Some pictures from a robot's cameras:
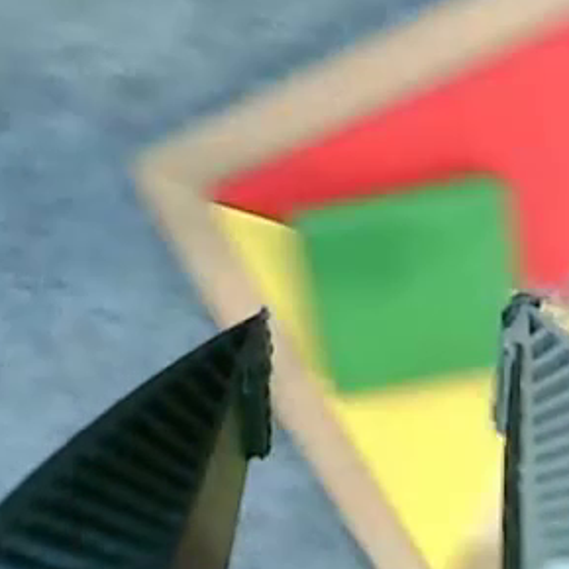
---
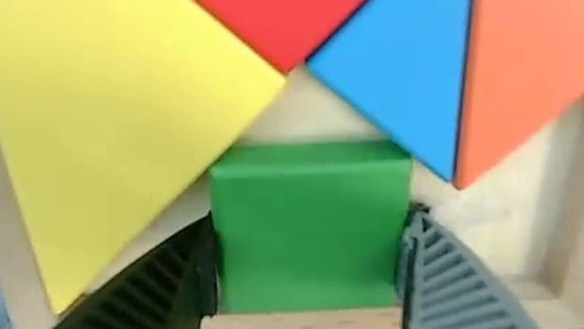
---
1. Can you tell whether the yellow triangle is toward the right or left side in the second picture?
left
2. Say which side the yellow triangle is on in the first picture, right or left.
right
